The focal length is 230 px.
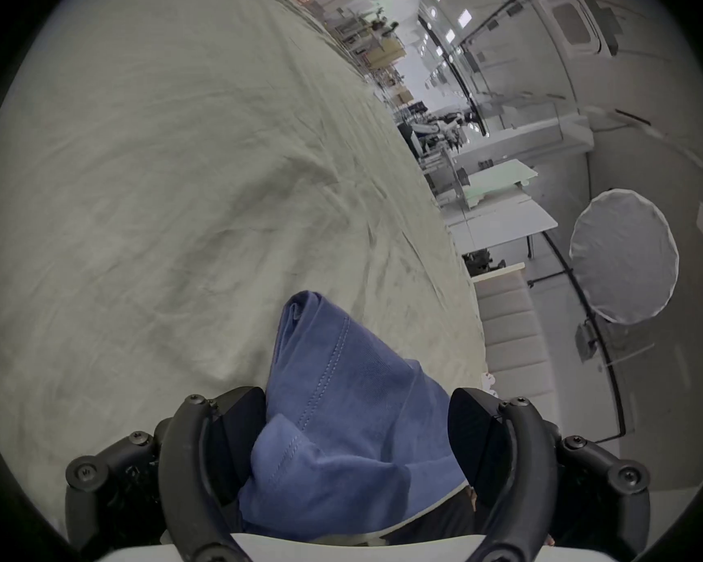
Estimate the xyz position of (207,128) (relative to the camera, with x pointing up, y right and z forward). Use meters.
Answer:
(0.097, -0.093, 0.108)

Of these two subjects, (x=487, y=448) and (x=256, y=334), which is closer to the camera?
(x=487, y=448)

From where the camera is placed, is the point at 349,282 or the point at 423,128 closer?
the point at 349,282

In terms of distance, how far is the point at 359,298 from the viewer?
0.201 m

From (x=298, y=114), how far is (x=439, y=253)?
1.808 ft

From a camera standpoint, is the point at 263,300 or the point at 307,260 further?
the point at 307,260

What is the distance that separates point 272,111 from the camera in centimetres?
16.6

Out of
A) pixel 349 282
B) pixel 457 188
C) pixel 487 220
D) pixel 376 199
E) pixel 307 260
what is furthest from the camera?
pixel 457 188

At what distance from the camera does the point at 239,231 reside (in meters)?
0.119

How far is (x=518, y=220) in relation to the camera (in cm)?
265.3

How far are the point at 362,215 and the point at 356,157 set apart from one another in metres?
0.106

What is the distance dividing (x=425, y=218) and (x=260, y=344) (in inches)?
23.35

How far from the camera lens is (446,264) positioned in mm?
687

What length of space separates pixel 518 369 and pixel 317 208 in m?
1.204

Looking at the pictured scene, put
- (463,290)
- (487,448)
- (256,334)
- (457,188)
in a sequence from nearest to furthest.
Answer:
(487,448), (256,334), (463,290), (457,188)

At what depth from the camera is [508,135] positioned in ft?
13.513

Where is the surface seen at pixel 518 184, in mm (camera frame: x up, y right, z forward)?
(1852, 3121, 3379)

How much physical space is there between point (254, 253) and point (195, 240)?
0.035 meters

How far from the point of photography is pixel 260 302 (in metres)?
0.119

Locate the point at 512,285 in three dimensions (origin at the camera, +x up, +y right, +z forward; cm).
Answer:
(-2.4, 97.7, 118.8)

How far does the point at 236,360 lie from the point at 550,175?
7.790m

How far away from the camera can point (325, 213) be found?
7.56 inches

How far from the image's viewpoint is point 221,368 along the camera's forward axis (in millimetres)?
91
